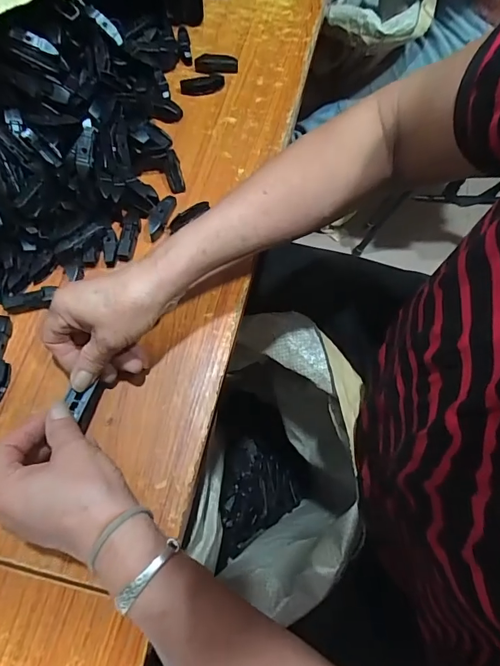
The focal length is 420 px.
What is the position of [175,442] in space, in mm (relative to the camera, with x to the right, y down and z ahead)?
(-65, 96, 364)

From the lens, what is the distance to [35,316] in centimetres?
39.7

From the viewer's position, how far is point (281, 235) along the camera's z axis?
34.0cm

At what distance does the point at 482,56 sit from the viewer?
242mm

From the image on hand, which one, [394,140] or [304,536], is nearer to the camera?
[394,140]

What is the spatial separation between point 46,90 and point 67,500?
1.244 ft

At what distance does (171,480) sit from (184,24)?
0.57m

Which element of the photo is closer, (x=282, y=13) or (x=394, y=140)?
(x=394, y=140)

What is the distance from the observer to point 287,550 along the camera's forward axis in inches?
18.97

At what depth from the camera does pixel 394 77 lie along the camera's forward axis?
715 millimetres

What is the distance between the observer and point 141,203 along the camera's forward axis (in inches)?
16.95

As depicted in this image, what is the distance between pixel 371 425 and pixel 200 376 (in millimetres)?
171

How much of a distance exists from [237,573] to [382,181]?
0.42 meters

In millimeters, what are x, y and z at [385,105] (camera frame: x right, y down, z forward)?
(101, -170, 310)

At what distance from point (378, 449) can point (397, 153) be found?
0.818 ft

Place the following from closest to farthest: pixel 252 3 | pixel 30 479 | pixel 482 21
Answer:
pixel 30 479 < pixel 252 3 < pixel 482 21

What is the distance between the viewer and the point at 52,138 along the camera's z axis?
1.327 ft

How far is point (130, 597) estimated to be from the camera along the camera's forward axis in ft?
0.80

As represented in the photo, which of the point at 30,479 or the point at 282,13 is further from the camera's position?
the point at 282,13

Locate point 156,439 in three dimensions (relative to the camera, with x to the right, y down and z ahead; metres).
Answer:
(-0.082, 0.093, 0.364)

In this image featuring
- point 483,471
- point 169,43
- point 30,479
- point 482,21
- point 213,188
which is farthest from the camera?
point 482,21

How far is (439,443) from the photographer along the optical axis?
10.72 inches
